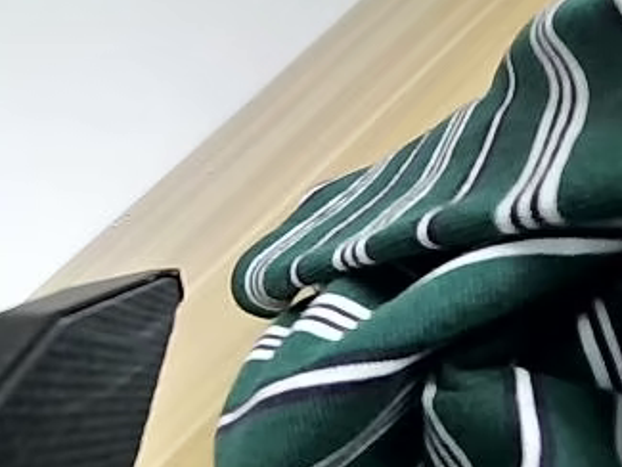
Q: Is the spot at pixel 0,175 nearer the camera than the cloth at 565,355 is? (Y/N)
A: N
